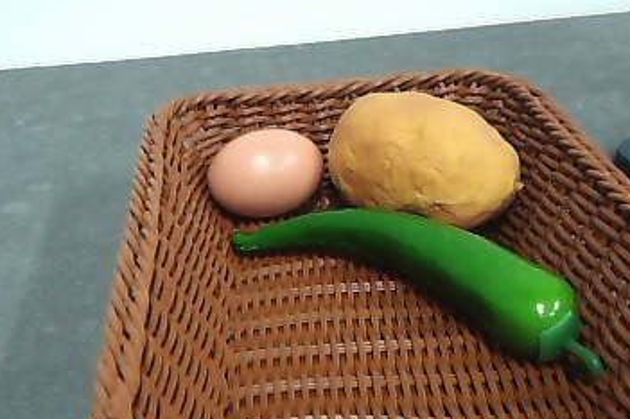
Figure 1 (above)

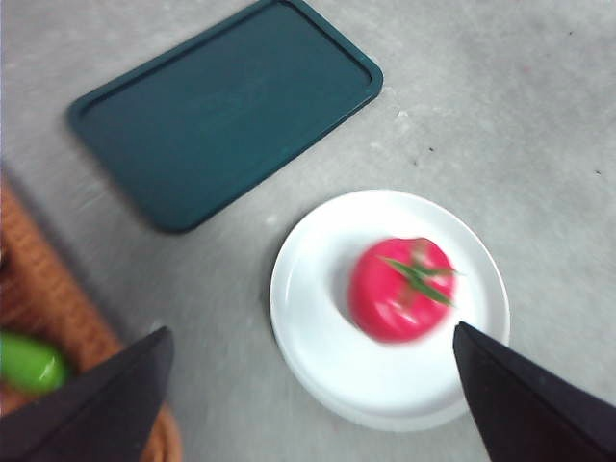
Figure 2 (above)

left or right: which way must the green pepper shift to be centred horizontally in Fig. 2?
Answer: Right
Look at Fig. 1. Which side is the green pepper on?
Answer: Right
